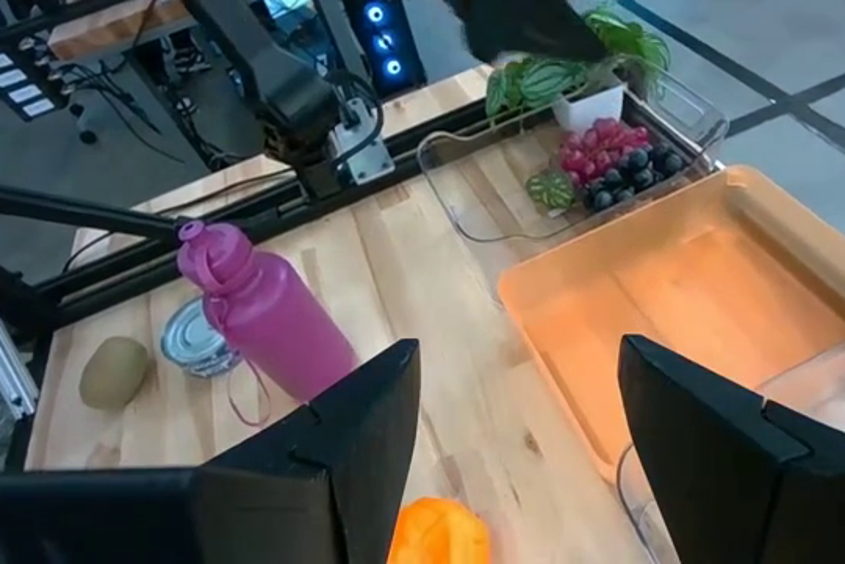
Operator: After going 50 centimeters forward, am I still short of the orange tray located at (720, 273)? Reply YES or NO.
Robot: NO
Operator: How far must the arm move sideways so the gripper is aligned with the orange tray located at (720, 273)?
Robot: right: 20.7 centimeters
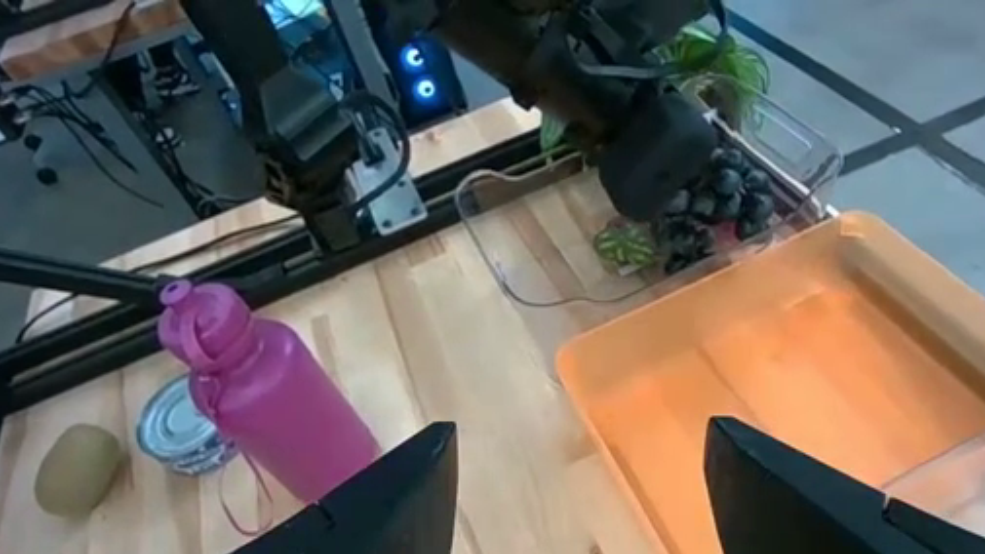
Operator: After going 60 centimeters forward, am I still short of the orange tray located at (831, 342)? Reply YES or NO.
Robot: NO
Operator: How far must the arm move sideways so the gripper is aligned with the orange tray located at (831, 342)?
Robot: right: 20.8 centimeters
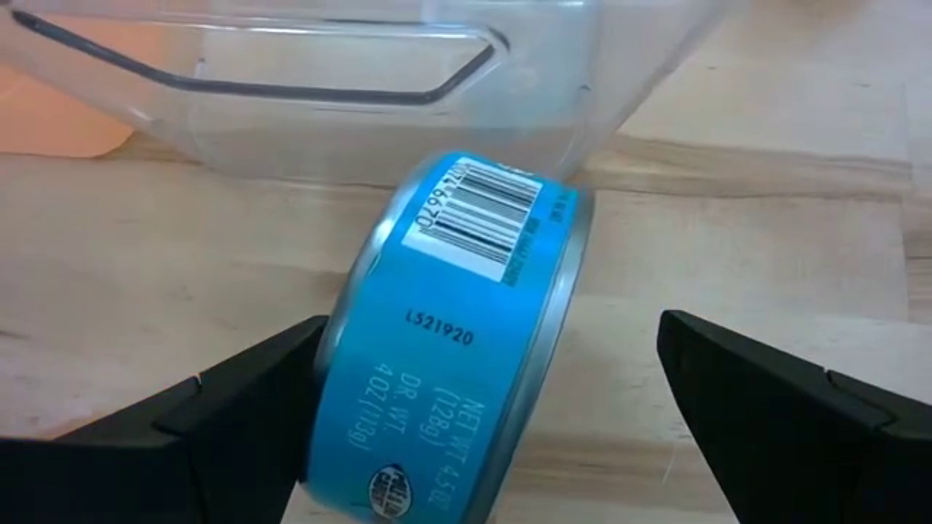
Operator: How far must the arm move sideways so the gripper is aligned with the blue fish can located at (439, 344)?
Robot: left: 1.4 centimeters
